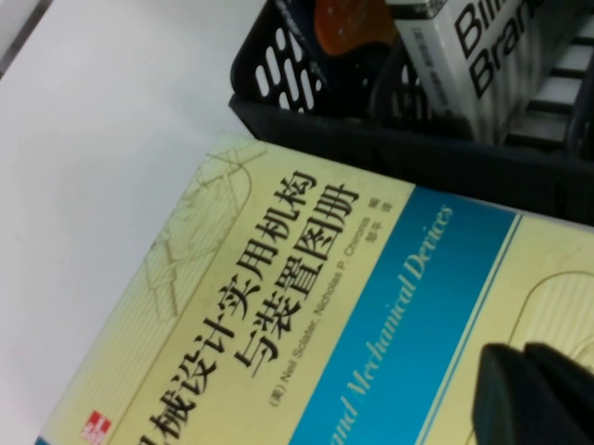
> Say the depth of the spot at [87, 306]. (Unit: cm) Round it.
About 39 cm from the camera.
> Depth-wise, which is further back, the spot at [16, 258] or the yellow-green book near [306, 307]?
I'd go with the spot at [16, 258].
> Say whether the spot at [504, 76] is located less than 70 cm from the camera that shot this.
yes
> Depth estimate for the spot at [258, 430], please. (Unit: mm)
Maybe 219 mm.
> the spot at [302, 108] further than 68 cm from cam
no
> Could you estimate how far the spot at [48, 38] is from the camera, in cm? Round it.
55 cm or so.
